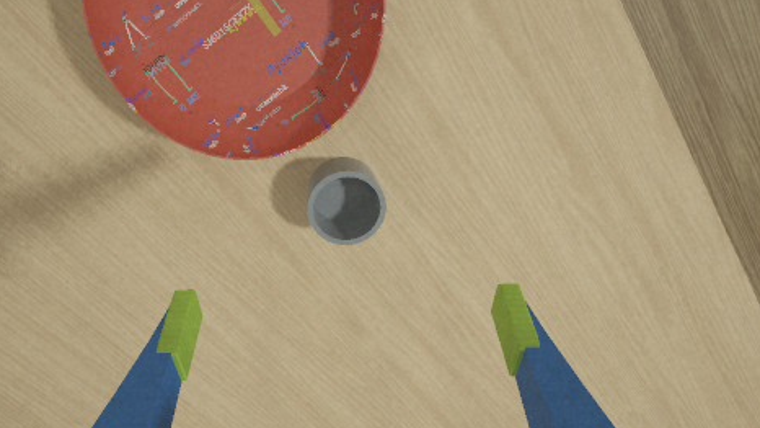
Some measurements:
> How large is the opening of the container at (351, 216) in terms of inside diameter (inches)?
1.4 in.
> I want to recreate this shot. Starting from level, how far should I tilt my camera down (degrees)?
66 deg.
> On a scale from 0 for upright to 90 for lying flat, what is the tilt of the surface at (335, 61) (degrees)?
45 deg.
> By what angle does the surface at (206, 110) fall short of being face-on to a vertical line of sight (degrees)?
46 deg.
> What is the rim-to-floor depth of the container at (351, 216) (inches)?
1.0 in.
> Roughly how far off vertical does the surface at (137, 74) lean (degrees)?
35 deg.
